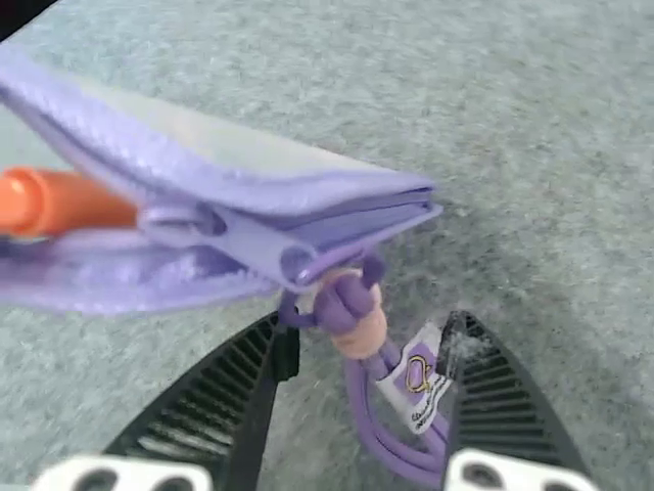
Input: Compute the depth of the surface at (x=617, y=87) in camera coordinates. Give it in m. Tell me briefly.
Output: I'd estimate 0.268 m.
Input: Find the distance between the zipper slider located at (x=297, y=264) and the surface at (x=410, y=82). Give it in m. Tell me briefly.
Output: 0.243 m
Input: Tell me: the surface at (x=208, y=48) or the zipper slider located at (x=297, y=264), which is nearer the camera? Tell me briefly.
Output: the zipper slider located at (x=297, y=264)
